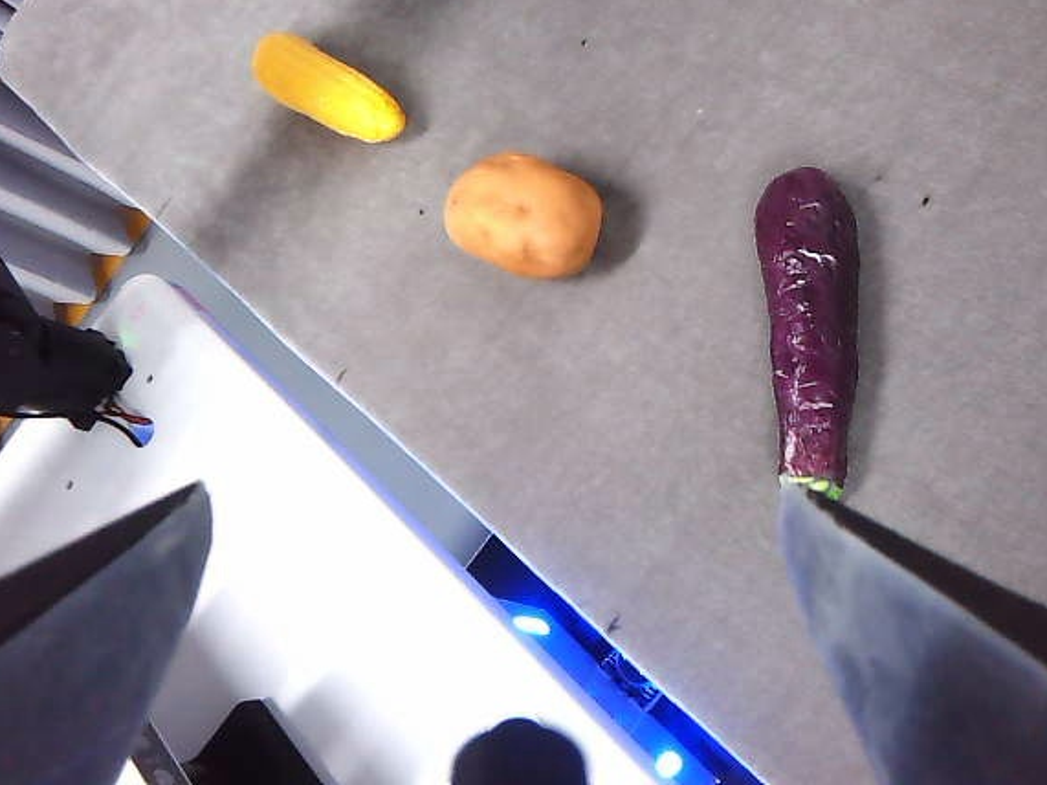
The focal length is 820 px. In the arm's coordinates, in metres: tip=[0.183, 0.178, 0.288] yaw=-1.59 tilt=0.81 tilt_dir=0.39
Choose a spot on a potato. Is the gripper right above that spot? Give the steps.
Potato: pixel (525, 213)
Spot straight below the gripper: (737, 604)
Error right in the picture ≈ -0.082 m
Error up in the picture ≈ 0.186 m
Picture right, in the arm's axes = (cos(yaw), sin(yaw)) = (cos(-1.59), sin(-1.59)) = (-0.019, -1.000)
Picture up, in the arm's axes = (-sin(yaw), cos(yaw)) = (1.000, -0.019)
Move = error right · picture right + error up · picture up = -0.082 · (-0.019, -1.000) + 0.186 · (1.000, -0.019) = (0.188, 0.078) m
New position = tip + move = (0.183, 0.178) + (0.188, 0.078) = (0.371, 0.256) m
Distance to move = √(0.188² + 0.078²) = 0.204 m
Lined up (within 0.02 m)? 0.204 ≥ 0.02, so no
